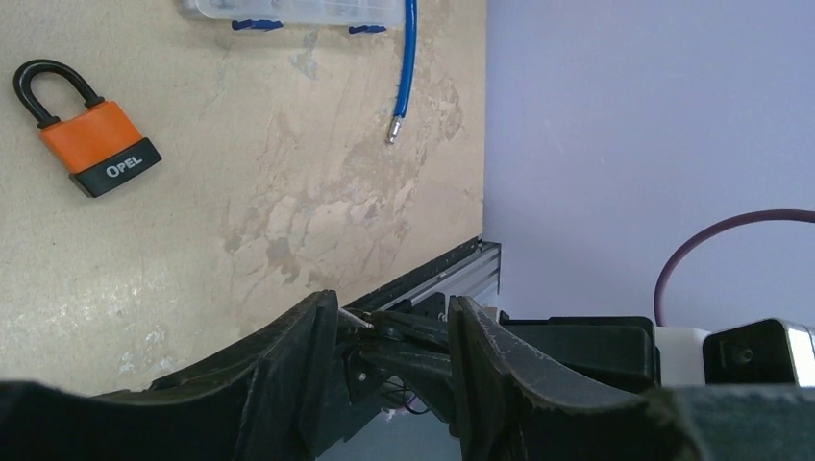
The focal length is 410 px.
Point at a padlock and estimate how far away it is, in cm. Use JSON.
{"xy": [97, 143], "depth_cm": 23.2}
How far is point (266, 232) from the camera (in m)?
0.36
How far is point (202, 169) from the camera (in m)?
0.31
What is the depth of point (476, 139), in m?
0.64
